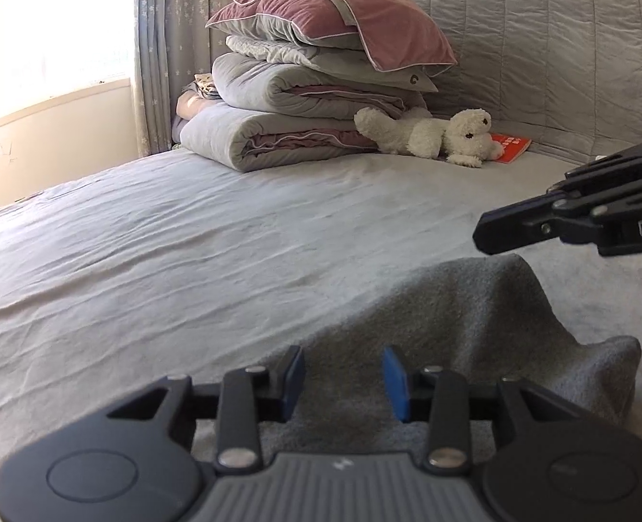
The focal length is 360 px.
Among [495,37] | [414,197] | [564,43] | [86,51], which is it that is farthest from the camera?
[86,51]

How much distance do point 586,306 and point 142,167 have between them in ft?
3.928

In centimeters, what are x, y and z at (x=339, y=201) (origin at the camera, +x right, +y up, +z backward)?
(2.6, 8.7, -52.0)

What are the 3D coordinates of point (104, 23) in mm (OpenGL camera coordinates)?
(-1509, 1622, -1710)

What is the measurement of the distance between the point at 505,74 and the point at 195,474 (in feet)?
3.481

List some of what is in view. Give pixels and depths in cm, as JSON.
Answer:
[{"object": "white plush toy", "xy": [431, 136], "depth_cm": 71.3}, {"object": "bed sheet", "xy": [154, 243], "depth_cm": 43.5}, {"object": "padded headboard", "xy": [562, 51], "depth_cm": 64.5}, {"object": "grey knit garment", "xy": [466, 327], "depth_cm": 17.5}, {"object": "red book", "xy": [510, 141], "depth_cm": 75.7}, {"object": "pink pillow", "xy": [402, 30], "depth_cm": 66.0}]

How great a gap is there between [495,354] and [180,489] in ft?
0.533

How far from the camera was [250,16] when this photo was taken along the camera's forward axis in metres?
0.798

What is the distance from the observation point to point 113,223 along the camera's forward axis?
21.15 inches

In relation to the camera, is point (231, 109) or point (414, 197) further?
point (231, 109)

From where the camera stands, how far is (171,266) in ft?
1.217

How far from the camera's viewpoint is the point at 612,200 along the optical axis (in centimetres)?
10.7

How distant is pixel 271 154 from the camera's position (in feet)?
2.543

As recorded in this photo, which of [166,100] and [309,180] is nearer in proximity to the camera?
[309,180]

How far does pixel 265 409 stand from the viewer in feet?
0.307

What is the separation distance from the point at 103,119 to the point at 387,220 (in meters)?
2.289

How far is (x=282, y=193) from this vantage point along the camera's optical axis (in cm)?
57.8

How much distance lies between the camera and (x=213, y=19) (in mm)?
937
